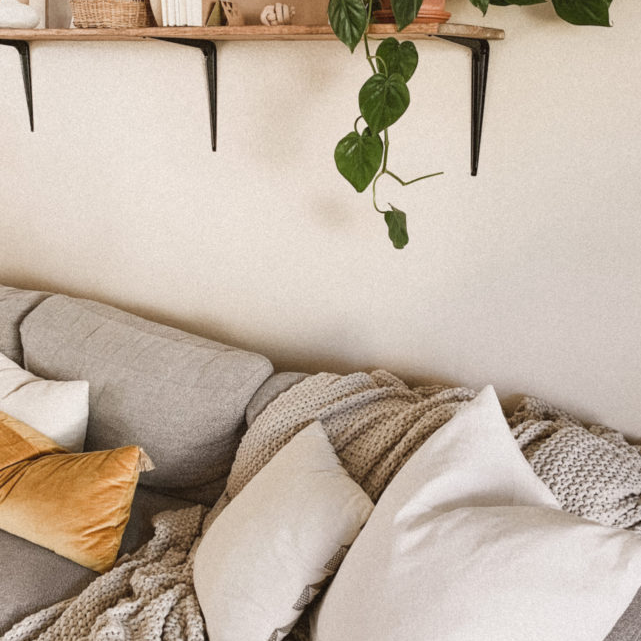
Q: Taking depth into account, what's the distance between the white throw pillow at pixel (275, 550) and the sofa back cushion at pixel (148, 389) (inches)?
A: approx. 27.1 in
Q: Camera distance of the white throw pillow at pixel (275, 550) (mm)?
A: approx. 1609 mm
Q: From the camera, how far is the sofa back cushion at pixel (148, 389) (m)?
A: approx. 2.159 m
